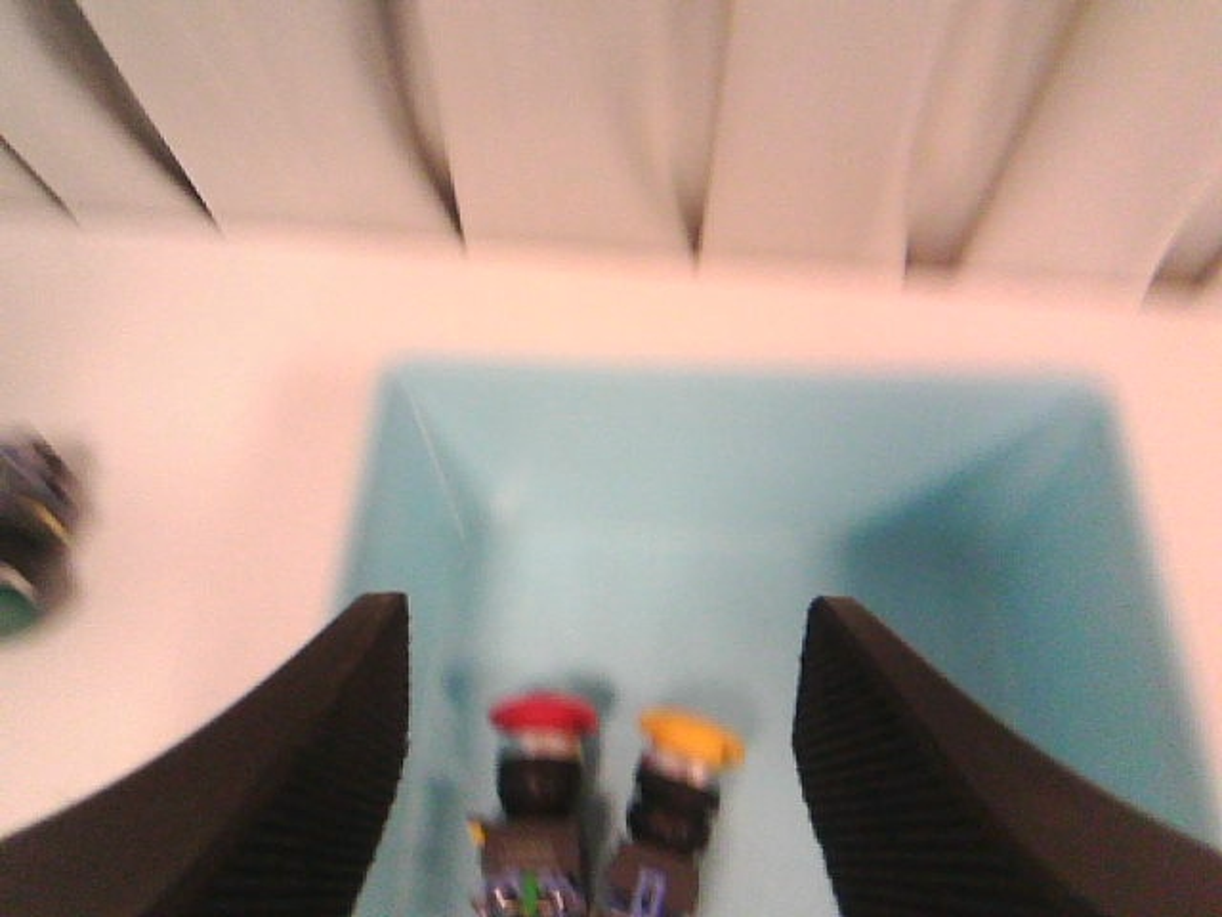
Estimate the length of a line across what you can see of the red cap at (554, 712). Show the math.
True span ≈ 3.6 cm
Edge pixels: (491, 711), (596, 714)
Span in the image = sqrt((596 - 491)^2 + (714 - 711)^2) = 105 px
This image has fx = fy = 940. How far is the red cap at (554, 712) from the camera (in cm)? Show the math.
Depth = focal length * true span / span in the image = 940 * 3.6 / 105 = 32.2 cm
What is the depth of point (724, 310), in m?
0.457
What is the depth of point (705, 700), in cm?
35.3
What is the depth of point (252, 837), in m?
0.065
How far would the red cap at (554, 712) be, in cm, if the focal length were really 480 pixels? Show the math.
Depth = focal length * true span / span in the image = 480 * 3.6 / 105 = 16.5 cm
